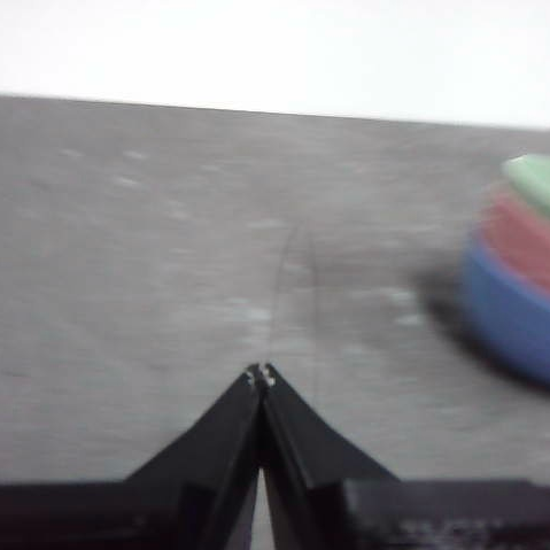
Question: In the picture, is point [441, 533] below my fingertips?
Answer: Yes.

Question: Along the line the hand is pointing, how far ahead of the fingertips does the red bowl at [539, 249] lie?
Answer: 16.2 centimetres.

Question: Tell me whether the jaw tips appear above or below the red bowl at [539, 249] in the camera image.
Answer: Below.

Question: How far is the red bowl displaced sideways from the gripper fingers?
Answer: Right: 15.5 centimetres.

